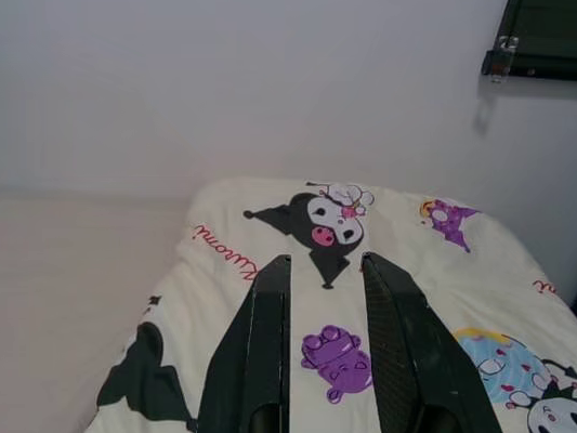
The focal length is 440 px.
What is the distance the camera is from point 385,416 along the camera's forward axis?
0.09m

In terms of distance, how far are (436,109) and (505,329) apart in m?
0.45

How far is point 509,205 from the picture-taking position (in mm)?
976

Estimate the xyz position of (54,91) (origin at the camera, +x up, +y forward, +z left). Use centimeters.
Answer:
(24.3, 84.2, 45.4)

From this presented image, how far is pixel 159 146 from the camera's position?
0.89 meters

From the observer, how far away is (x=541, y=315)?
0.68m

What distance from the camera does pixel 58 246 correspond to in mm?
789

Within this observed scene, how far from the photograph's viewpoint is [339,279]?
0.70 meters

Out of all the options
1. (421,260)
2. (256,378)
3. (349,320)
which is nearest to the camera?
(256,378)

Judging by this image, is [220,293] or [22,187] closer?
[220,293]

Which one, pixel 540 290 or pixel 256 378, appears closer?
pixel 256 378

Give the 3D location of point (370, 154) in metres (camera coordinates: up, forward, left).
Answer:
(0.130, 0.917, -0.171)

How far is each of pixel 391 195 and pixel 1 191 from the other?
81.6 cm

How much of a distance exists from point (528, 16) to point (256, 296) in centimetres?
91.9

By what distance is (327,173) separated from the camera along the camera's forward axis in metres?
0.93

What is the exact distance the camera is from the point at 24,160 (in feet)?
2.96

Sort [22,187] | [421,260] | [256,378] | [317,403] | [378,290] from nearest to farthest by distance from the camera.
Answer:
1. [256,378]
2. [378,290]
3. [317,403]
4. [421,260]
5. [22,187]

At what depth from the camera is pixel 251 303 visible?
0.09 meters

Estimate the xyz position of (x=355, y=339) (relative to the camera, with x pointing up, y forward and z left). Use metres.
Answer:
(-0.165, 0.589, -0.090)

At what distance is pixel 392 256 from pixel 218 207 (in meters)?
0.32

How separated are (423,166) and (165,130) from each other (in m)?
0.54

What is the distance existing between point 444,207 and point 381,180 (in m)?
0.15

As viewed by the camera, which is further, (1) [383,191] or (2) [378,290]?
(1) [383,191]
